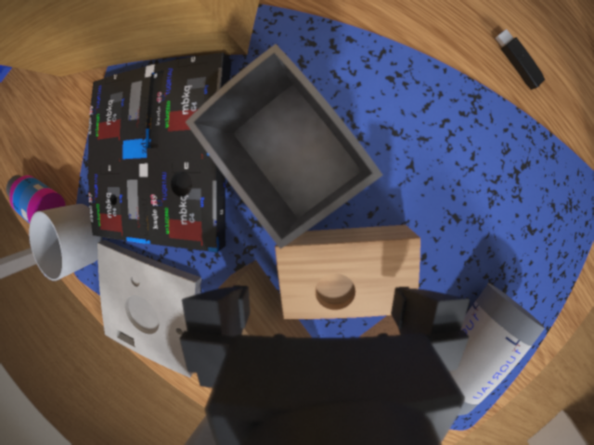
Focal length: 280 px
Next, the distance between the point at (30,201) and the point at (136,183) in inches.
approx. 5.5 inches
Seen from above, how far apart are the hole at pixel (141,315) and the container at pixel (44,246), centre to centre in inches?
approx. 4.0 inches
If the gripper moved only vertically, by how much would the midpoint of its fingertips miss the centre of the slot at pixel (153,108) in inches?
approx. 6.5 inches
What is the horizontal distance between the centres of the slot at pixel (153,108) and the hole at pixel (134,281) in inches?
approx. 5.6 inches
